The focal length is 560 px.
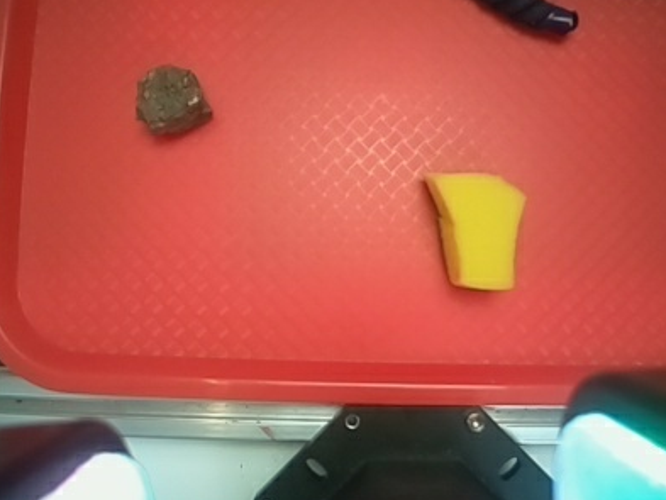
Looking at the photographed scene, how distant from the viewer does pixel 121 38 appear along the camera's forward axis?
302mm

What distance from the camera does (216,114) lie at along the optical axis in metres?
0.30

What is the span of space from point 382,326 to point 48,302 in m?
0.17

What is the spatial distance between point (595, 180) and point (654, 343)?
91 mm

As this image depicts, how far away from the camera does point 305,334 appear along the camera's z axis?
28.7 cm

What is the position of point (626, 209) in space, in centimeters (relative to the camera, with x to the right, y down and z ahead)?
(15.5, -2.2, 28.6)

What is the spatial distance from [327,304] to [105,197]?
12.9cm

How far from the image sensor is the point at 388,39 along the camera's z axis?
0.29m

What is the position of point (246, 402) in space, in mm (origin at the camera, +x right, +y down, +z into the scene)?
(-45, 78, 288)

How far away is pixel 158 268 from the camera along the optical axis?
0.29 m

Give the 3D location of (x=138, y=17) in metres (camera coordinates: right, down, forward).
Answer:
(-0.106, -0.125, 0.303)

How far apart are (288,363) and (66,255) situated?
0.426 ft

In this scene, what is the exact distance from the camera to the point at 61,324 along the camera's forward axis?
29.3cm

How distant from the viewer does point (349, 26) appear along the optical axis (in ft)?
0.97

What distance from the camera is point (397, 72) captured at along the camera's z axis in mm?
294

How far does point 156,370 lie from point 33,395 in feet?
0.24

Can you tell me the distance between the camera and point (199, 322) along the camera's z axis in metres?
0.29

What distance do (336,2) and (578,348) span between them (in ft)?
0.73
